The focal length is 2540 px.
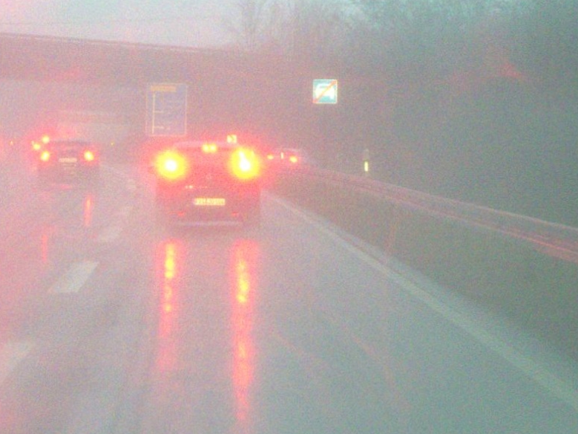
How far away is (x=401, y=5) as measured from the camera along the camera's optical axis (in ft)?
209

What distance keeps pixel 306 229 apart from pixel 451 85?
5.10 m

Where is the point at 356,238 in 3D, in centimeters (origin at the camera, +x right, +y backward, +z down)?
(170, -6388, 53)

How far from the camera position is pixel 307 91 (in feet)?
210

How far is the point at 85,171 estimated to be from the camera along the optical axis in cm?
7014

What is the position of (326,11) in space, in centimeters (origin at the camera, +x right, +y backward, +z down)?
(92, -6364, -511)

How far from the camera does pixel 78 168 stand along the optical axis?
7004cm

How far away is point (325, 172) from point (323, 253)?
2000 mm

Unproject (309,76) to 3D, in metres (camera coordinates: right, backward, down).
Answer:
(0.52, -63.76, -3.51)

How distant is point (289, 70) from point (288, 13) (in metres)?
1.41

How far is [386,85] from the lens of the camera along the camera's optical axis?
63745 mm

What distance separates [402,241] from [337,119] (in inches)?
136

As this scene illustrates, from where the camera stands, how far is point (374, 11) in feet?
209

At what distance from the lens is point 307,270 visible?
6374 cm

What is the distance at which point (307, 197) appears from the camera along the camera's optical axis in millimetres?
63822

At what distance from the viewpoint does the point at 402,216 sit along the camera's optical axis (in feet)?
209
